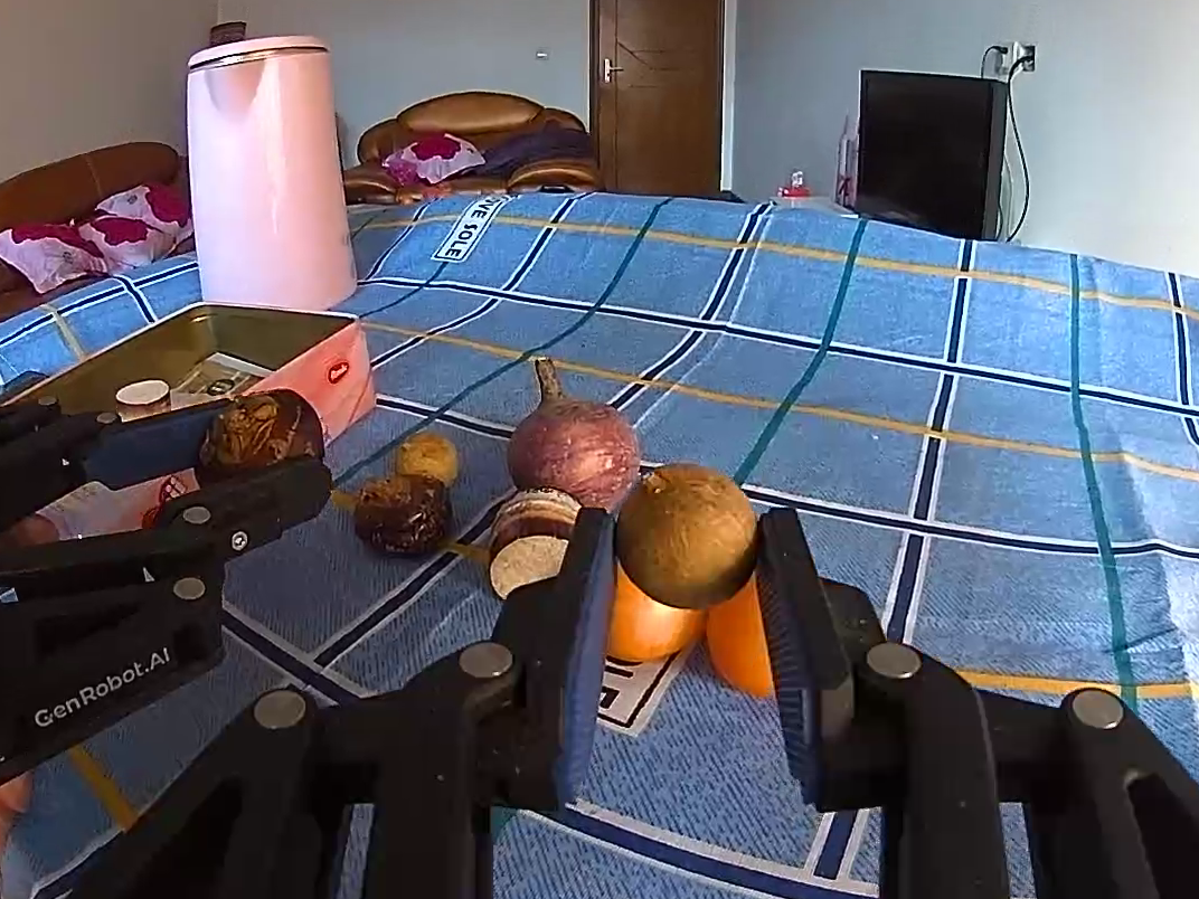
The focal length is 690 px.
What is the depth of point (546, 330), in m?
0.44
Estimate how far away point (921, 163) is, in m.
1.82
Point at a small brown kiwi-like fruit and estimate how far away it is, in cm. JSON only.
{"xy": [402, 511], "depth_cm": 23.1}
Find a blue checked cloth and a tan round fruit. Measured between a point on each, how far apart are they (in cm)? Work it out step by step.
Blue checked cloth: at (1041, 451), depth ≈ 30.2 cm
Tan round fruit: at (687, 527), depth ≈ 11.2 cm
Gap across the image ≈ 17.7 cm
Depth gap = 30.2 - 11.2 = 19.0 cm
Straight-line distance = sqrt(gap across the image^2 + depth gap^2) = sqrt(17.7^2 + 19.0^2) = 26.0 cm
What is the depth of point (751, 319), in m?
0.44
